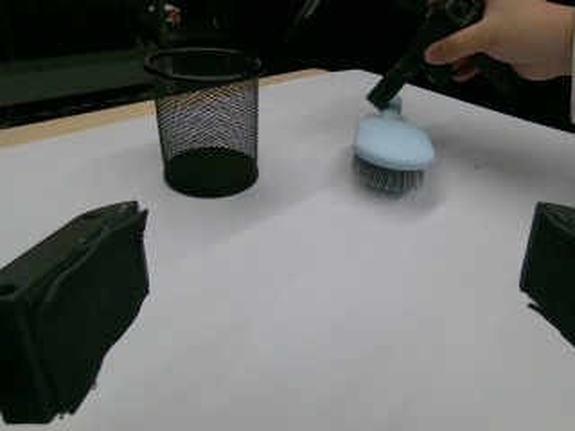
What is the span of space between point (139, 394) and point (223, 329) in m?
0.051

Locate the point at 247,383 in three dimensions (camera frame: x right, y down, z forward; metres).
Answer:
(-0.020, 0.082, 0.192)

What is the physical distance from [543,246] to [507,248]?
0.236 m

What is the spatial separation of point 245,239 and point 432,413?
162 mm

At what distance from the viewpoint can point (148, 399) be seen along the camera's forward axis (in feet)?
0.604

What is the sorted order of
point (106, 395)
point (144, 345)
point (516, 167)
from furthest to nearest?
1. point (516, 167)
2. point (144, 345)
3. point (106, 395)

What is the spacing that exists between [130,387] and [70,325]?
0.143 m

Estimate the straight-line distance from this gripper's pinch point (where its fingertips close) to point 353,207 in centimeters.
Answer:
22.0

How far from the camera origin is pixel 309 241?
11.28 inches

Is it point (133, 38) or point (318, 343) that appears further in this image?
point (133, 38)

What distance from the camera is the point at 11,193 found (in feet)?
1.038

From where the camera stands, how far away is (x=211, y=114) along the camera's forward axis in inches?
11.22

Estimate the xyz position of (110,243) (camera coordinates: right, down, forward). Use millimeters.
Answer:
(-34, 5, 77)

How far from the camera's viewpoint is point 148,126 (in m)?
0.437

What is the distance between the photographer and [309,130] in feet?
1.489

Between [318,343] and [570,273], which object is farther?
[318,343]

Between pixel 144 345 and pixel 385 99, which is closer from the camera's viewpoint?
pixel 144 345

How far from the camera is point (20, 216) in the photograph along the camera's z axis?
11.53 inches

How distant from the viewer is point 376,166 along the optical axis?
1.144 ft

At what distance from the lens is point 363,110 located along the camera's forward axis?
0.523 meters

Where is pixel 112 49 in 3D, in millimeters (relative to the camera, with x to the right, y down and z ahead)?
(-774, -738, 1764)

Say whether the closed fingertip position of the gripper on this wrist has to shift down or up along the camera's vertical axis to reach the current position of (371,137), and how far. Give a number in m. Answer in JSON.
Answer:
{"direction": "up", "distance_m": 0.073}

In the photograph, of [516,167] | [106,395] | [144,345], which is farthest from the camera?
[516,167]

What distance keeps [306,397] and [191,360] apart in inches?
2.43

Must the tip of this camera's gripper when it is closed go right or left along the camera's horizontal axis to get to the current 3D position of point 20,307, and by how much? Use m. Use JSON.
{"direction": "left", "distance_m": 0.054}

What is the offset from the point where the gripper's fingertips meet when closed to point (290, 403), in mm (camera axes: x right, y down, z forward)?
(-15, 87, 74)

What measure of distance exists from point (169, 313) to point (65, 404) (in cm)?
16.5
